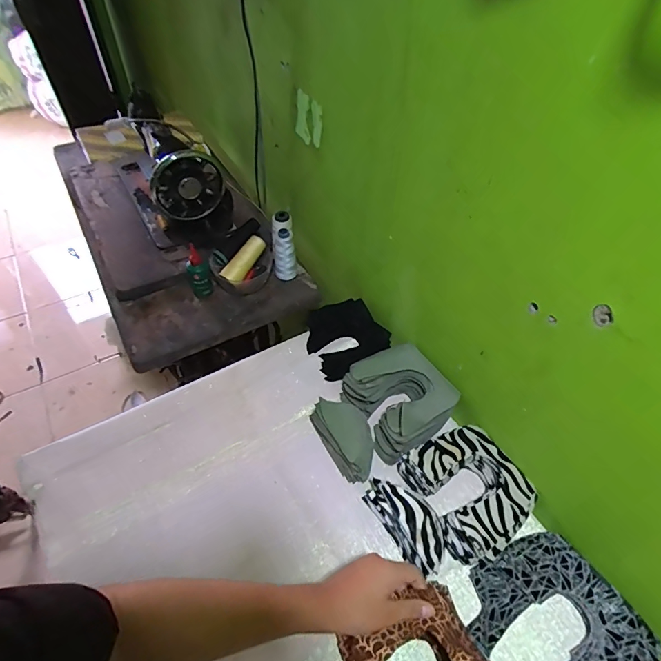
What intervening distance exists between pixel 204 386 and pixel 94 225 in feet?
1.833

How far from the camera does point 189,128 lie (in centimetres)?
124.2

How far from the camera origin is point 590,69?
13.20 inches

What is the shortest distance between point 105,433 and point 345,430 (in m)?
0.378

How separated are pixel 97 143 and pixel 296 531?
1.290 meters

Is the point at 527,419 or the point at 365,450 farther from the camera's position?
the point at 365,450

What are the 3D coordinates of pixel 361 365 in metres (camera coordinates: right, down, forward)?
(0.051, 0.057, 0.696)

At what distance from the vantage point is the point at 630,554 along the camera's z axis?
503 mm

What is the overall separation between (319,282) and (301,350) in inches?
7.96

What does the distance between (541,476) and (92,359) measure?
1674mm

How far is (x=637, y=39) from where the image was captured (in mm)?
300

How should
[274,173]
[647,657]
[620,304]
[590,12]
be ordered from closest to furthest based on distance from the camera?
[590,12] < [620,304] < [647,657] < [274,173]

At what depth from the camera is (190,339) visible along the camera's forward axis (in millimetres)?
804

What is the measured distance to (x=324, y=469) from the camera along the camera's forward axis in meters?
0.643

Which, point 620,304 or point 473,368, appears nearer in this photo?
point 620,304

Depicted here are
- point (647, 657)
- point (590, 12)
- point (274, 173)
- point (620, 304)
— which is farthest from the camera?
point (274, 173)

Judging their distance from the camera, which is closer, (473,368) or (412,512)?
(412,512)

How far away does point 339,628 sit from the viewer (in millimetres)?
420

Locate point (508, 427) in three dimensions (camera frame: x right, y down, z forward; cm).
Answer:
(24.8, 13.5, 59.3)

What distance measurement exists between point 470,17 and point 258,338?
875mm

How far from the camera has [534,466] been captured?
57.5 centimetres

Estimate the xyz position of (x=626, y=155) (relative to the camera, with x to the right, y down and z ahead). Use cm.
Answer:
(23.3, -13.7, 33.5)

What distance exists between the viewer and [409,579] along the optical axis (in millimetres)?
458
